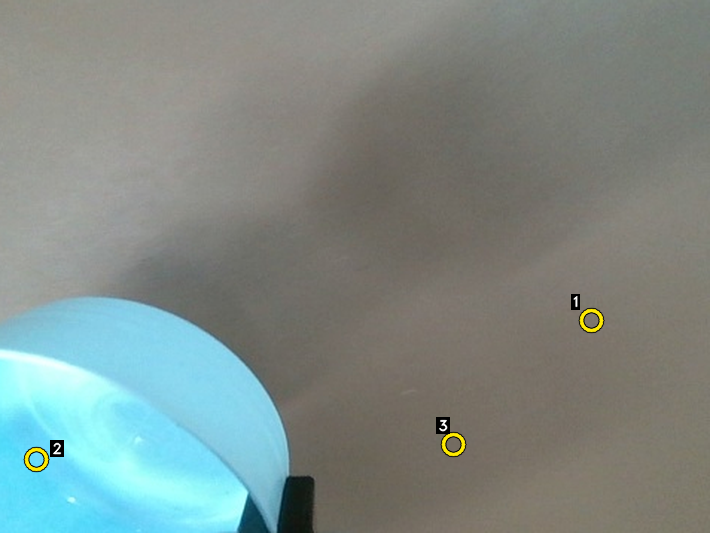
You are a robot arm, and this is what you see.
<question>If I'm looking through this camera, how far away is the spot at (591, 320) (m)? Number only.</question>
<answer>0.280</answer>
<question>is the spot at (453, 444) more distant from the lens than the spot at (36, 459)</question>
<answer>Yes.</answer>
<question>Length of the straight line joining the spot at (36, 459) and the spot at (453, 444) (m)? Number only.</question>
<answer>0.206</answer>
